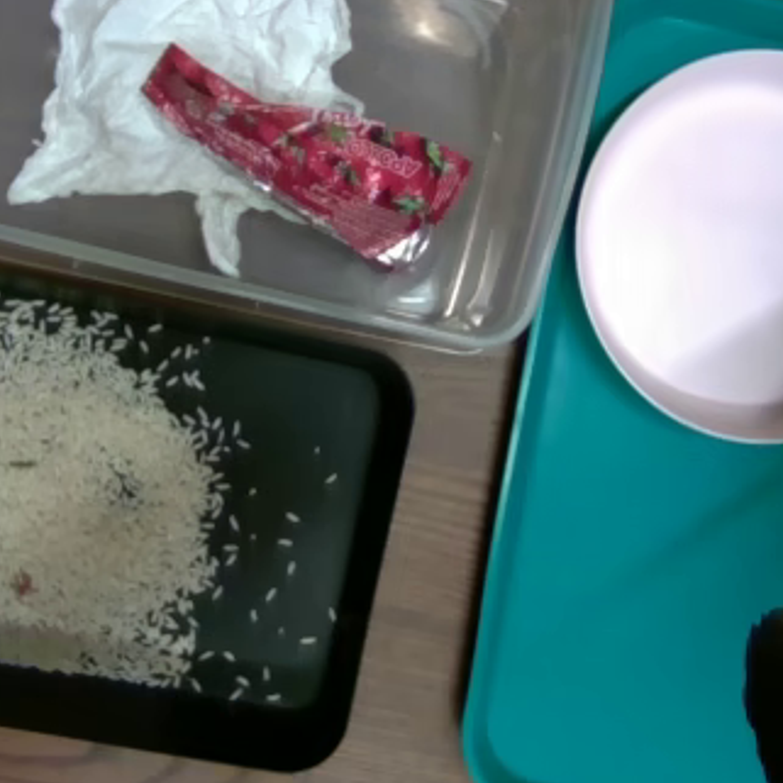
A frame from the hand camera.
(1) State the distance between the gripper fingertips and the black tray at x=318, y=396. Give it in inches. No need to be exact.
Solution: About 11 in.
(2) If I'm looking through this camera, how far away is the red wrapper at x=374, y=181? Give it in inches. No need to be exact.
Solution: About 13 in.
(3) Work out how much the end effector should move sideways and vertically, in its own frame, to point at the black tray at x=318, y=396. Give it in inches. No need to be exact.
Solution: 1 in to the left, 4 in down.
